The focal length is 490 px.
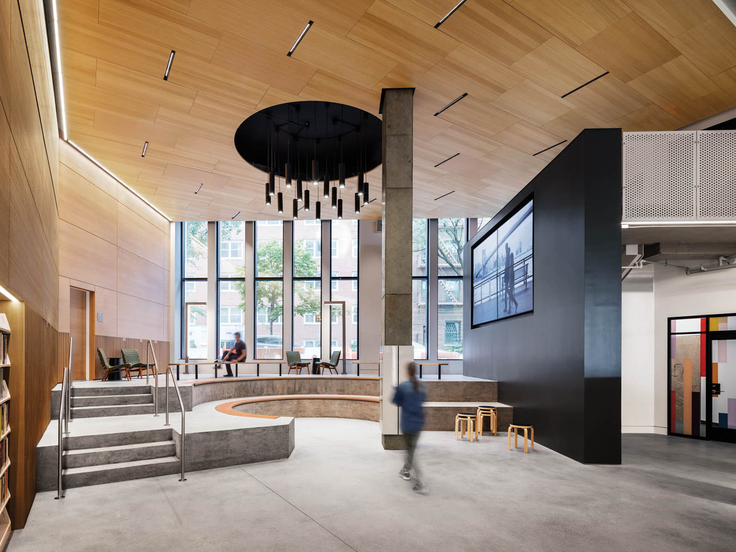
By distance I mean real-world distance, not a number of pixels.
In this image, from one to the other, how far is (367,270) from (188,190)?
636cm

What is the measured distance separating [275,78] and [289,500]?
5433mm

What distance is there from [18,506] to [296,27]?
5.50m

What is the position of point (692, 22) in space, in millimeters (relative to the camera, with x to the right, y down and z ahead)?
(3739, -2915, 5543)

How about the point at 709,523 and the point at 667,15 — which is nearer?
the point at 709,523

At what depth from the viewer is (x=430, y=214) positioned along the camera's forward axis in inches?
550

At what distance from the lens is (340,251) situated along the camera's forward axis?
16609 mm

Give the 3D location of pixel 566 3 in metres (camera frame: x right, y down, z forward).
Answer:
(2.15, -2.95, 5.24)

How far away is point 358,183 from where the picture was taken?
914 centimetres

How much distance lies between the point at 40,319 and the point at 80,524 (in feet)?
7.29

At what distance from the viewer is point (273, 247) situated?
54.7 ft

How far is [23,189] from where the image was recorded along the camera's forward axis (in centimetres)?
396

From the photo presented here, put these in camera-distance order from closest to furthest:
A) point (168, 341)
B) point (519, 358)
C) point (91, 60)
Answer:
point (91, 60) < point (519, 358) < point (168, 341)

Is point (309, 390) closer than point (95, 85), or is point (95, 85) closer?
point (95, 85)

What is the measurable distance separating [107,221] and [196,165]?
8.28ft

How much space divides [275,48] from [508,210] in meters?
5.64

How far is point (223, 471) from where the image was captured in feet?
19.4

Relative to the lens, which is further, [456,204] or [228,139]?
[456,204]

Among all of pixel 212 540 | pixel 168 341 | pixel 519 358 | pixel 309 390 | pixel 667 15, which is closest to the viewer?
pixel 212 540

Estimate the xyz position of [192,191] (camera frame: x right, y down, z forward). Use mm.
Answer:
(-4296, -2076, 12120)

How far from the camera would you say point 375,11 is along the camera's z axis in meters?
5.46

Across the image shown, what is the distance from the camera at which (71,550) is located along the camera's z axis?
3.72 metres

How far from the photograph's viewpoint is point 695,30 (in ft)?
18.6
